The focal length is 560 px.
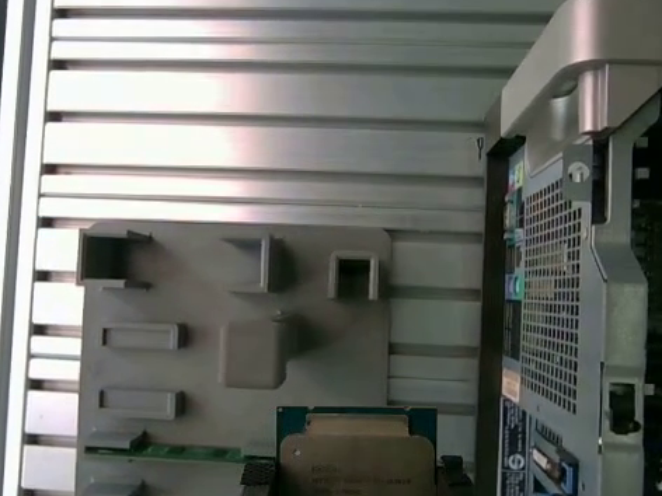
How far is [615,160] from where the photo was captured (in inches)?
9.34

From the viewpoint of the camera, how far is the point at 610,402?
0.706ft

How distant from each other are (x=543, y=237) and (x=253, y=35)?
0.255m

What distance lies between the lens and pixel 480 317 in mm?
387

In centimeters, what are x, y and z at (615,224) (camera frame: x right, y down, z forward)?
(11.9, -1.0, 23.5)

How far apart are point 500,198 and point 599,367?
0.175 metres

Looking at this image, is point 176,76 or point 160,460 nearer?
point 160,460

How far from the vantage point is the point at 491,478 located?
0.364 meters

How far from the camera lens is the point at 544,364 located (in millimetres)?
286

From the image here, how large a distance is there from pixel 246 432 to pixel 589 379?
0.782 ft

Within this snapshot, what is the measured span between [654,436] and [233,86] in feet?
1.222

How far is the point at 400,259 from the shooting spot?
39.4cm

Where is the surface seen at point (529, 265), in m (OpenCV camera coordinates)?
(0.115, 0.010, 0.323)

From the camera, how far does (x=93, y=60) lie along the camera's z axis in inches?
16.56

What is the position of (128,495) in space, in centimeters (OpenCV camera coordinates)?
(-13.5, 16.5, 36.2)

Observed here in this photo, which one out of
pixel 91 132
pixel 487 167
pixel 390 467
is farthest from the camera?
pixel 91 132

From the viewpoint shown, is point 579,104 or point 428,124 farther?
point 428,124

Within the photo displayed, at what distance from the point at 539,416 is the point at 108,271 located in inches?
11.54

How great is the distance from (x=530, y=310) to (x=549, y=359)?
0.041m

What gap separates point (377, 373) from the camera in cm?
38.2

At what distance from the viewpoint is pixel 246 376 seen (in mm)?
247

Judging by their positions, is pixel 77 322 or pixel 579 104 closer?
pixel 579 104

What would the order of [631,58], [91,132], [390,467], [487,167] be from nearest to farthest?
[390,467] < [631,58] < [487,167] < [91,132]
